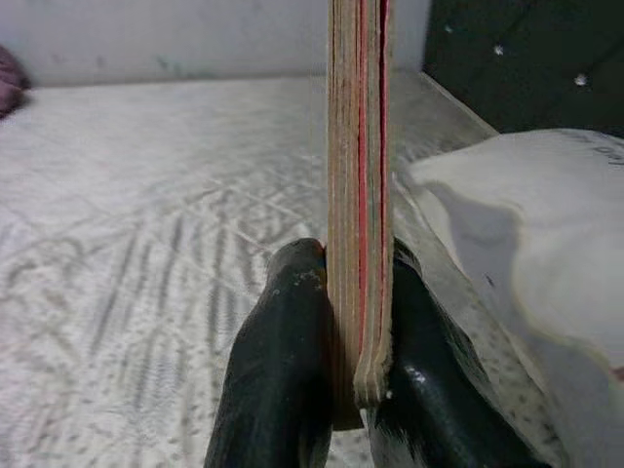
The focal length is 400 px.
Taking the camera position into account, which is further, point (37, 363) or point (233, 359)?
point (37, 363)

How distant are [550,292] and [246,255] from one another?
15.51 inches

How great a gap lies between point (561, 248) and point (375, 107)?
1.398 feet

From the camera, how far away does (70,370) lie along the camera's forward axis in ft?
1.463

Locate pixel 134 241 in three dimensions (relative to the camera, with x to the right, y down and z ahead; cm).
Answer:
(-28.4, 1.3, 62.3)

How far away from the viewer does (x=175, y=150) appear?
86.1 centimetres

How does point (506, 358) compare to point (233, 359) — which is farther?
point (506, 358)

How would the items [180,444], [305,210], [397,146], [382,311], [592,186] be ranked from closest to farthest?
[382,311] → [180,444] → [592,186] → [305,210] → [397,146]

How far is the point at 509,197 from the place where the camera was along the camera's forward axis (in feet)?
1.629

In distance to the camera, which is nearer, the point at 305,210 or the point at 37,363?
the point at 37,363

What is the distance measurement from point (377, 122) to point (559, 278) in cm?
41.4

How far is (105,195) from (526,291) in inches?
27.30

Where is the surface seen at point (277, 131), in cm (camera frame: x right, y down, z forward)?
(-8.9, -23.9, 93.3)

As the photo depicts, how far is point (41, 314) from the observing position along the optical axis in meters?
0.509

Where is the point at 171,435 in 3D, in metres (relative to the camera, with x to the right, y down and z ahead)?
(-0.142, 0.199, 0.389)

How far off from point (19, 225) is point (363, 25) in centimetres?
77.5

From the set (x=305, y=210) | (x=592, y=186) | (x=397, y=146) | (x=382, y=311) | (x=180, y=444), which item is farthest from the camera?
(x=397, y=146)

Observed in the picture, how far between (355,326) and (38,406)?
1.595 ft

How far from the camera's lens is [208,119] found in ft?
3.223

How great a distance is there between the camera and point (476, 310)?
52.2 cm

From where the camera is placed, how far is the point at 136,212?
0.685 meters

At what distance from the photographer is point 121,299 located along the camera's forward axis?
1.735 feet

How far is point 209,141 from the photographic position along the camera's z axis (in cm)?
88.9
